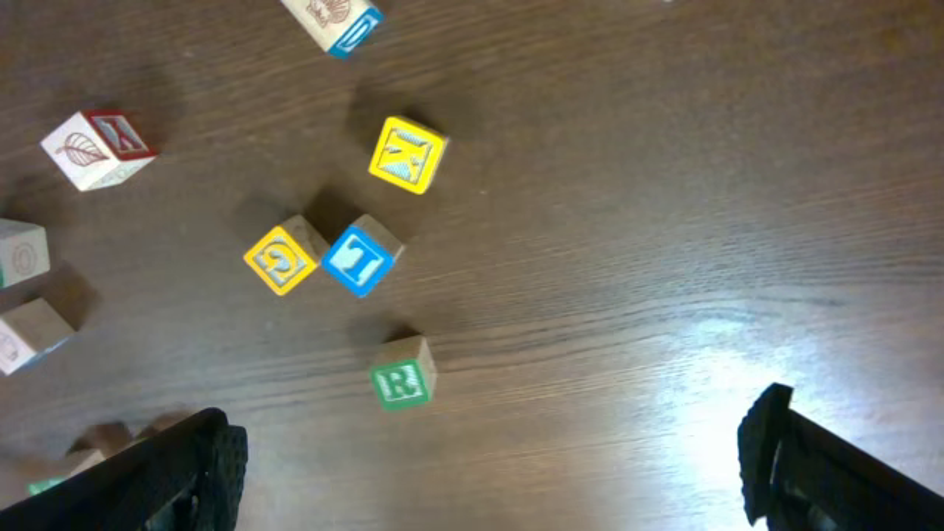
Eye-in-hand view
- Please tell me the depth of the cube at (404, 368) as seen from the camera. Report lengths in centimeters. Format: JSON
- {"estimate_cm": 28}
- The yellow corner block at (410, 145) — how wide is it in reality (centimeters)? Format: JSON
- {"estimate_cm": 3}
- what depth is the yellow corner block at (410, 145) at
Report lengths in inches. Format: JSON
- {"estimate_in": 9}
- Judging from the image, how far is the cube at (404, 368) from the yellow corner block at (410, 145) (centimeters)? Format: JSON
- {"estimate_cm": 13}
